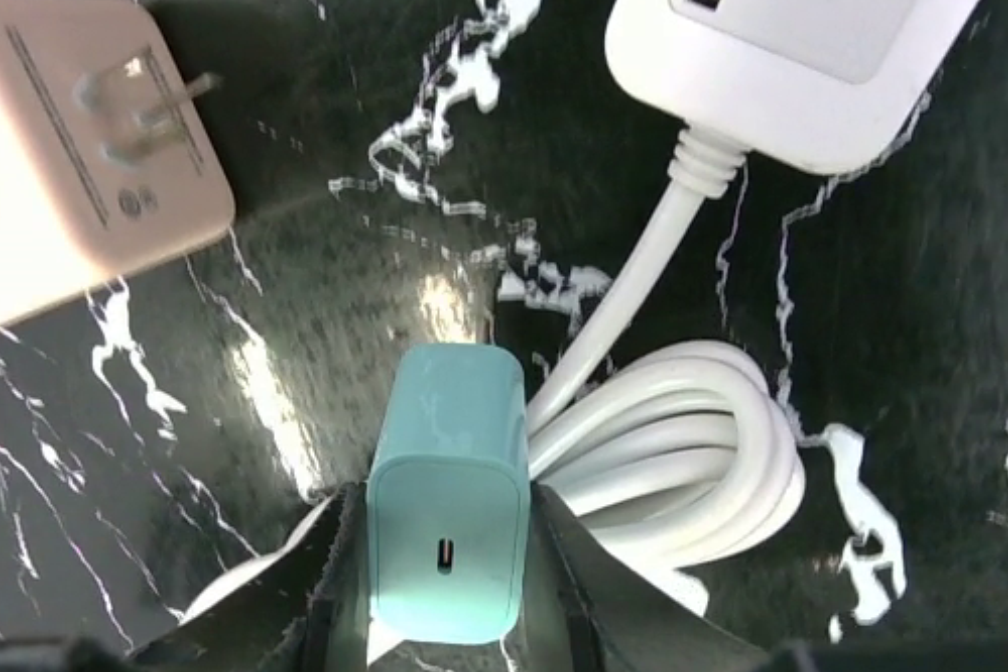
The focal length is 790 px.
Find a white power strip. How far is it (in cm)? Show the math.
Pixel: (789, 29)
Endpoints: (607, 40), (952, 40)
Size in pixels = 952 - 607 = 345 px
Physical size ≈ 5.0 cm
Depth = focal length * physical size / size in pixels = 790 * 5.0 / 345 = 11.4 cm
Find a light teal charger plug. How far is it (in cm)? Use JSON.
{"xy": [448, 493], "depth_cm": 13.0}
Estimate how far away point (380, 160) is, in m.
0.182
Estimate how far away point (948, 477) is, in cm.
16.8
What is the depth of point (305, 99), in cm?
18.1
